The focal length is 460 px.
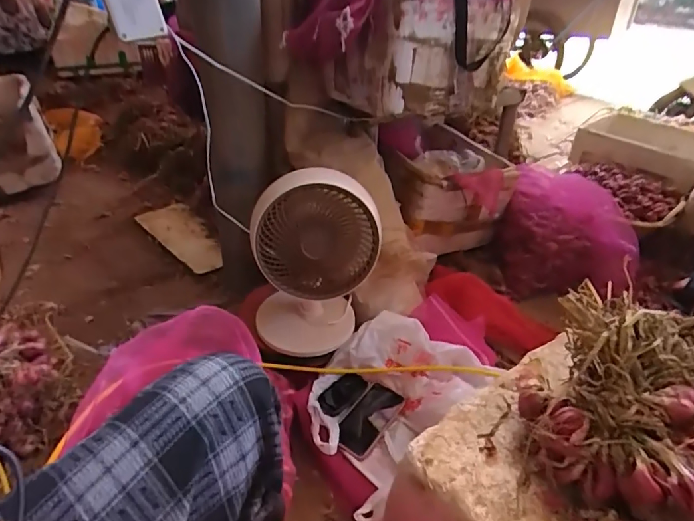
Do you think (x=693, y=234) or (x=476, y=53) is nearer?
(x=476, y=53)

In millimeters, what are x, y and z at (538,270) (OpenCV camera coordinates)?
(606, 33, 1443)

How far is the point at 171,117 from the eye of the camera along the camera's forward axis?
186.9 cm

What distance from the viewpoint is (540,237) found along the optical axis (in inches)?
54.73

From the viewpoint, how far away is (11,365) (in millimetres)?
836

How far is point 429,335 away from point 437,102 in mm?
533

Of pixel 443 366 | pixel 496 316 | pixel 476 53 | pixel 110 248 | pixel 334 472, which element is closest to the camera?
pixel 334 472

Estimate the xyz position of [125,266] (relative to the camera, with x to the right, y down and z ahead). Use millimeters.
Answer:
(-693, 18, 1432)

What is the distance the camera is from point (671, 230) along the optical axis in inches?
65.29

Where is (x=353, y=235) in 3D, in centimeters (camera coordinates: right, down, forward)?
(1.1, -4.5, 83.0)

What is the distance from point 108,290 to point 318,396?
31.37 inches

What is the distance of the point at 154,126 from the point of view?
182.9 centimetres

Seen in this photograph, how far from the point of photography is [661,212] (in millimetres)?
1561

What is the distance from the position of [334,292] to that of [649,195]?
137.2cm

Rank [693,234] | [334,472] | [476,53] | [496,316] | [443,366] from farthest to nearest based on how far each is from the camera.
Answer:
[693,234], [496,316], [476,53], [443,366], [334,472]

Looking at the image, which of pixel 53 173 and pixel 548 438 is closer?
pixel 548 438

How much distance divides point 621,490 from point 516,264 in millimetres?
1044

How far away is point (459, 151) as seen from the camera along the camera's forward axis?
156.4 cm

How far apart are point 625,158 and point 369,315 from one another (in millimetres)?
1406

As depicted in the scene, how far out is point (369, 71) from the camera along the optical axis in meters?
0.980

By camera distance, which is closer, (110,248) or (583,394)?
(583,394)

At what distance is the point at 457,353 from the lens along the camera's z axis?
0.957 m

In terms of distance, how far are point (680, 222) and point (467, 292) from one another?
985mm
